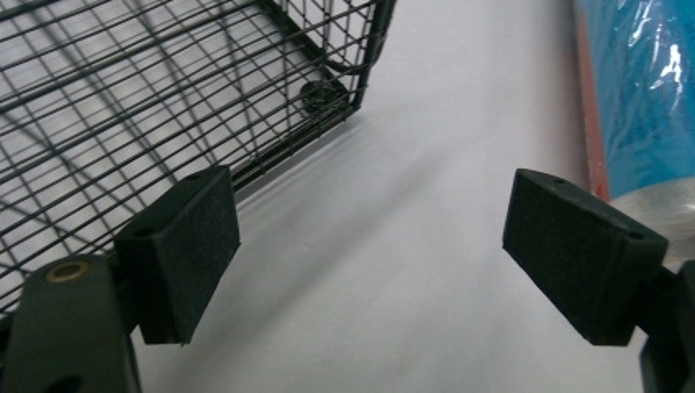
At what distance from the camera does the spot at [404, 310] appear?
A. 25.8cm
B. 2.8cm
C. 5.8cm
D. 12.3cm
D.
Could you estimate how far the spot at [653, 38] is from the camera?
A. 48.7cm
B. 12.0cm
C. 24.2cm
B.
What is the depth value of the spot at [20, 66]?
A. 13.7cm
B. 29.5cm
C. 63.4cm
A.
